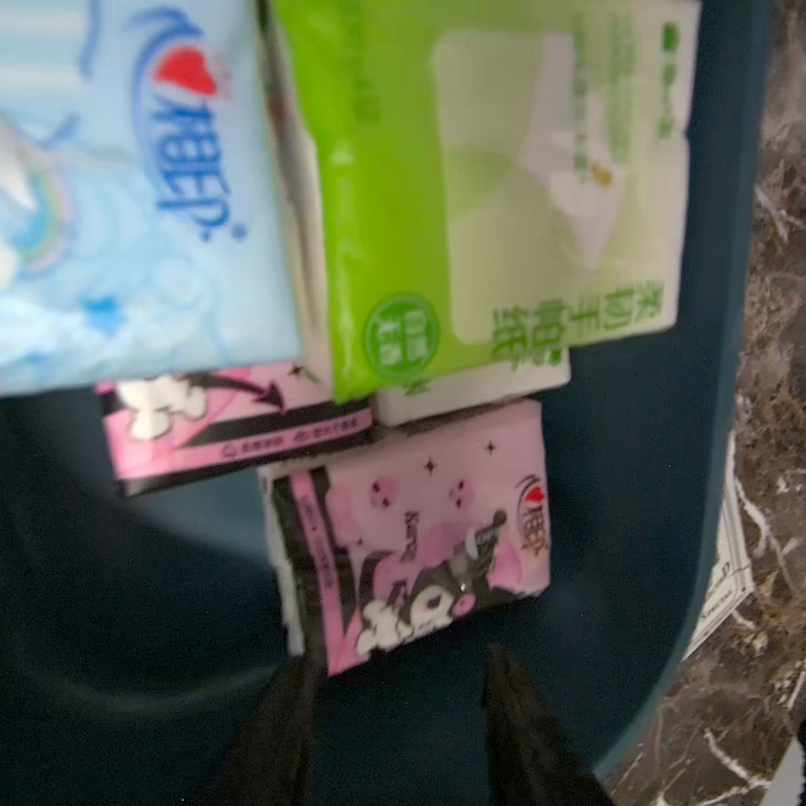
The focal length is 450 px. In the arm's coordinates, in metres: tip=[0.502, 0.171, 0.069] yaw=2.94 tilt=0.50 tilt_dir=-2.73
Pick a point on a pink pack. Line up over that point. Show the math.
Pink pack: at (412, 552)
Where the gripper would land: (374, 631)
Offset right in the picture ≈ 0.009 m
Offset up in the picture ≈ 0.017 m
Picture right, in the arm's axes = (cos(yaw), sin(yaw)) = (cos(2.94), sin(2.94)) = (-0.980, 0.200)
Picture up, in the arm's axes = (-sin(yaw), cos(yaw)) = (-0.200, -0.980)
Move = offset right × picture right + offset up × picture up = 0.009 × (-0.980, 0.200) + 0.017 × (-0.200, -0.980) = (-0.012, -0.015) m
Goal = tip + move = (0.502, 0.171) + (-0.012, -0.015) = (0.490, 0.156) m
Distance to move = √((-0.012)² + (-0.015)²) = 0.019 m
Already lined up (within 0.02 m)? 0.019 < 0.02, so yes
